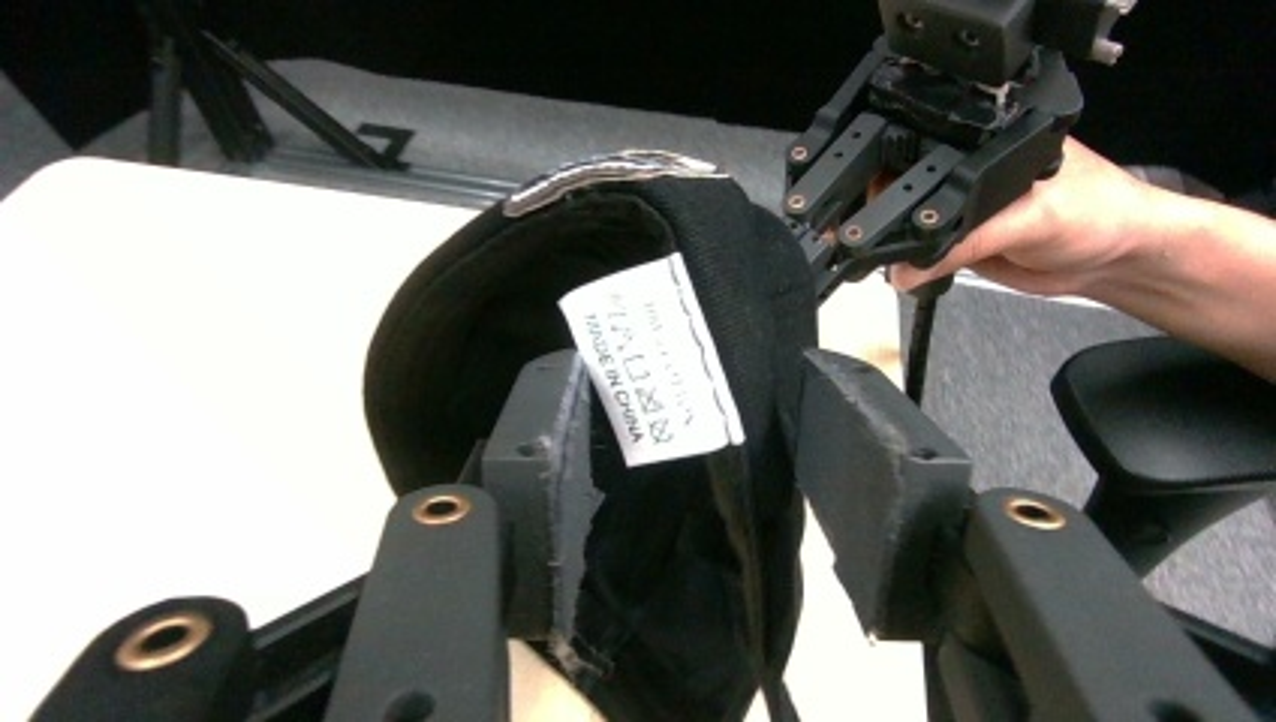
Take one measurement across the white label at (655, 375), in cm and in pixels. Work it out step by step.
Actual size ≈ 3.2 cm
Edge pixels: (618, 275), (685, 456)
Apparent size = √((685 - 618)² + (456 - 275)²) = 193 px
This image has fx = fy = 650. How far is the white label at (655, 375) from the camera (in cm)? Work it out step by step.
Distance from the camera = focal length · actual size / apparent size = 650 · 3.2 / 193 = 10.8 cm
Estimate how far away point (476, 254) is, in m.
0.11
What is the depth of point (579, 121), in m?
1.49
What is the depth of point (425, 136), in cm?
143.7
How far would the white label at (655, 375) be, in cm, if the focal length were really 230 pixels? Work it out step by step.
Distance from the camera = focal length · actual size / apparent size = 230 · 3.2 / 193 = 3.8 cm
